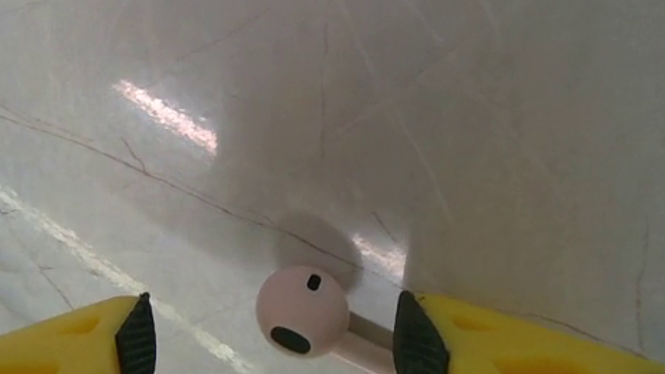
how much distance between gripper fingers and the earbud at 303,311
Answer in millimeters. About 6 millimeters
